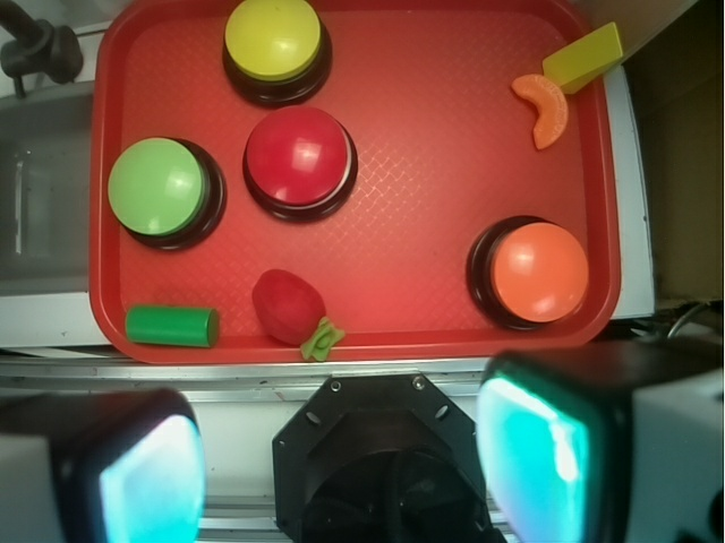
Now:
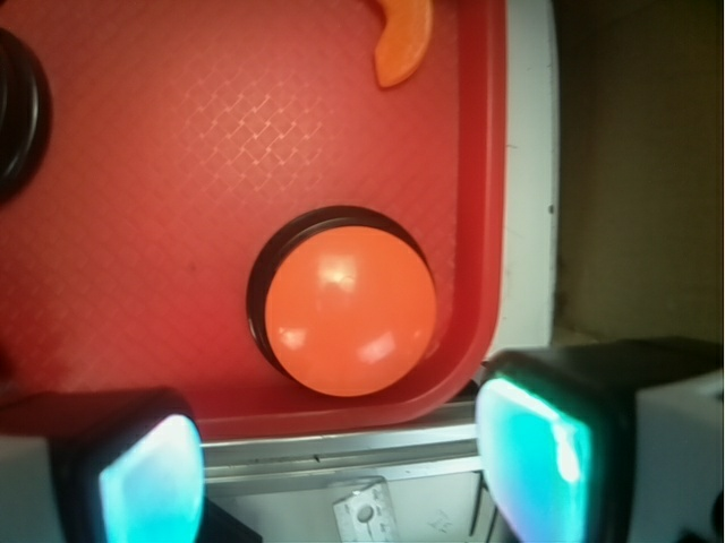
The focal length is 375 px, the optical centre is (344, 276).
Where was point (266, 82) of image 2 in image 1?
[473, 149]
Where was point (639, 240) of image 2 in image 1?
[703, 231]
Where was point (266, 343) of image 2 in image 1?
[490, 289]
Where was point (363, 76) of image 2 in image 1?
[525, 143]
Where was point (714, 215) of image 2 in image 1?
out of view
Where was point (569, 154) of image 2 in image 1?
[652, 183]
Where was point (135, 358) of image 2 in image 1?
[397, 308]
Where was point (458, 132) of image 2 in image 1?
[583, 173]
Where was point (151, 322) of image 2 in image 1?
[407, 286]
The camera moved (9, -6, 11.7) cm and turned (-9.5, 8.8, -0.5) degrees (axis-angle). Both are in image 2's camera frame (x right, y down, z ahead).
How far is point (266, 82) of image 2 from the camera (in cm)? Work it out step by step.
In image 1: (473, 149)
Lens distortion: small
Corrected for the turn = (473, 149) rotated by (9.5, -8.8, 0.5) degrees = (419, 83)
Shift in x = 419 - 266 = 153 px
Pixels from centre = 419 - 344 = 75 px
Depth = (focal length * move right - pixels from centre * move ahead) / shift = (375 * 9 - 75 * 11.7) / 153 = (3375 - 877.5) / 153 = 2497.5 / 153 = 16.3 cm
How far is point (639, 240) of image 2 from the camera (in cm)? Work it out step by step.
In image 1: (703, 231)
Lens distortion: too large to triangulate
Depth ≈ 16.6 cm
